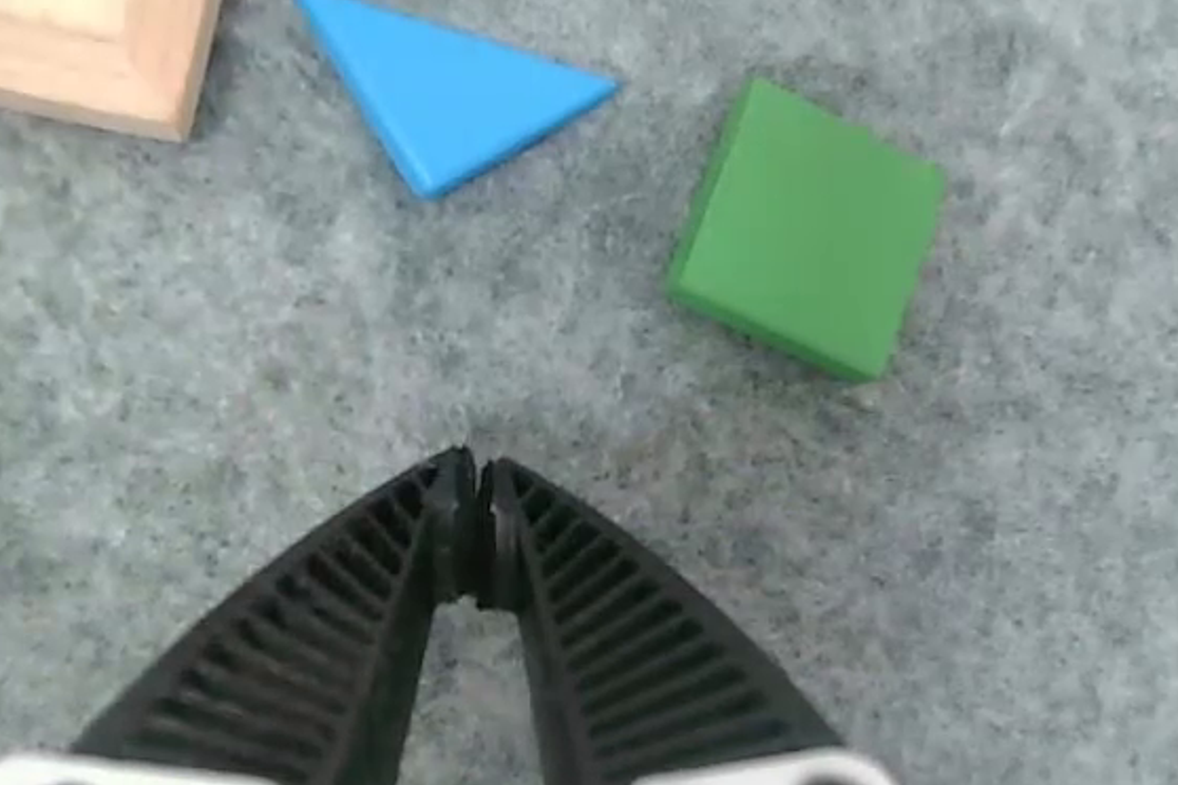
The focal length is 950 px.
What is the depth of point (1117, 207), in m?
0.165
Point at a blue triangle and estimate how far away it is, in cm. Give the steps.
Location: (448, 98)
Edge pixels: (411, 187), (459, 29)
Span in pixels = sqrt((459 - 411)^2 + (187 - 29)^2) = 165 px
Actual span: about 2.4 cm
Depth = focal length * actual span / span in pixels = 950 * 2.4 / 165 = 13.8 cm
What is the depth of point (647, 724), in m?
0.081
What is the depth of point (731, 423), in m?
0.147
